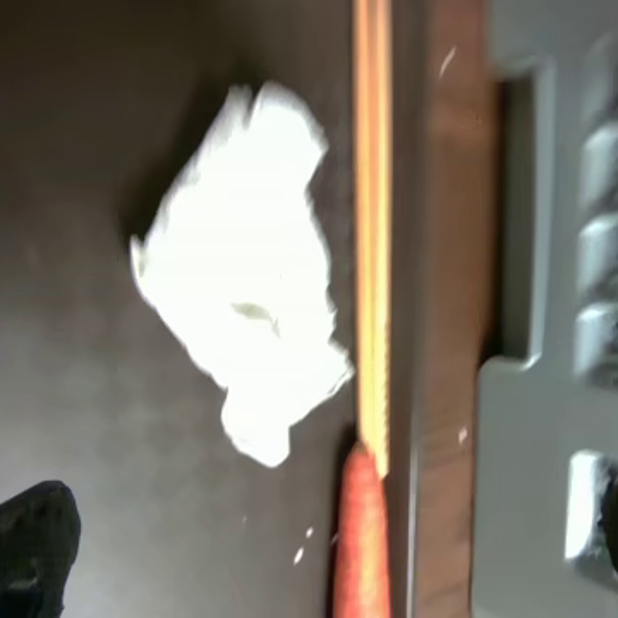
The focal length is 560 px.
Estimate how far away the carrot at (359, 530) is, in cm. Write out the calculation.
Actual size ≈ 2.0 cm
Endpoints: (339, 530), (385, 530)
Size in the image = 385 − 339 = 46 px
Depth = focal length × actual size ÷ size in the image = 560 × 2.0 ÷ 46 = 24.3 cm
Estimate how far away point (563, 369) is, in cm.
26.9
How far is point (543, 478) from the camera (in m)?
0.28
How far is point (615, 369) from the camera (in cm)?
25.5
